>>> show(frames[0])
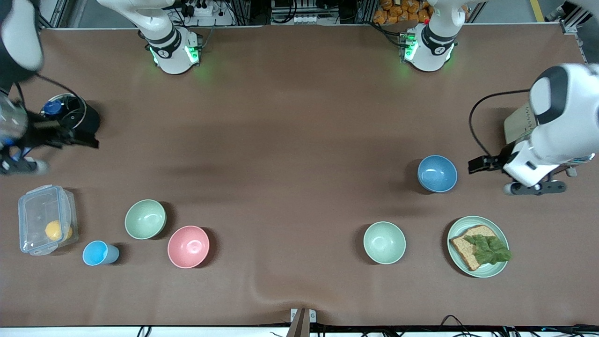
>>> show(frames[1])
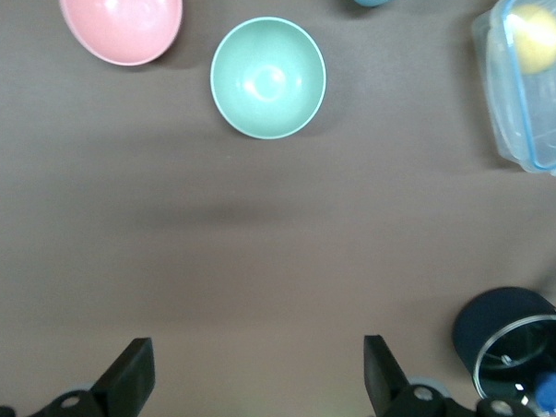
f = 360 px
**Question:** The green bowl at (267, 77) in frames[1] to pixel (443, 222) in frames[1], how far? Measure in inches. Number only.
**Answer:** 12.7

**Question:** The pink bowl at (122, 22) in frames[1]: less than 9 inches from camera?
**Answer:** No

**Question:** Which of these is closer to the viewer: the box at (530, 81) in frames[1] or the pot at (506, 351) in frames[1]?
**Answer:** box

